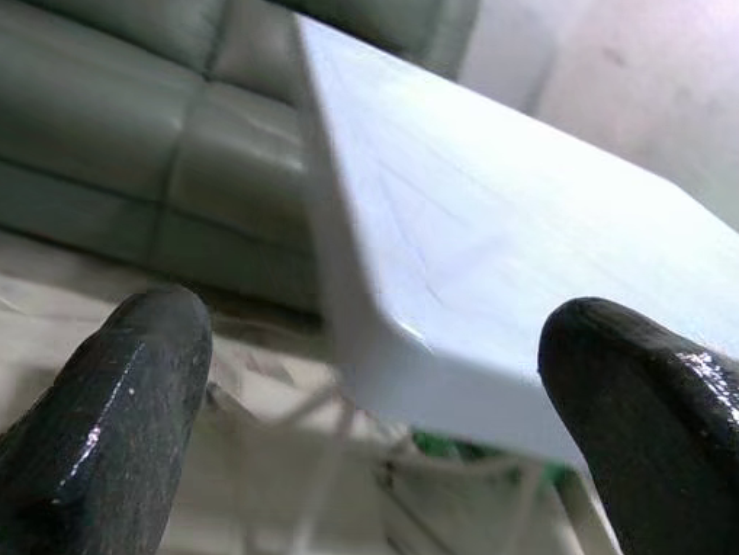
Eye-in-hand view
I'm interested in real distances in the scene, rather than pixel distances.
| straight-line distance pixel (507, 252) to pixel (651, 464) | 31.5 centimeters. |
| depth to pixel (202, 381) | 9.7 centimeters. |
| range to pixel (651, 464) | 7.4 centimeters. |
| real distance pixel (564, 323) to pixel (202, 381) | 6.1 centimeters. |
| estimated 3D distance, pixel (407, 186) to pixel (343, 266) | 13.0 centimeters. |
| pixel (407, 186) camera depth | 40.1 centimeters. |
